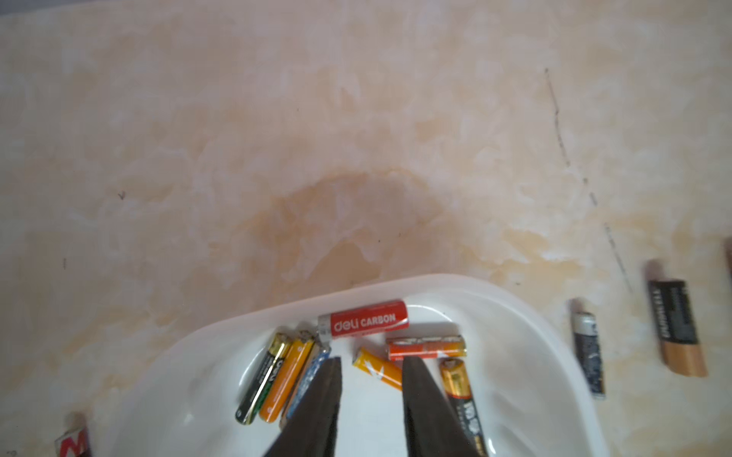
How far is the small cylindrical batteries from the end of the gripper fingers?
Answer:
Something like 4.3 cm.
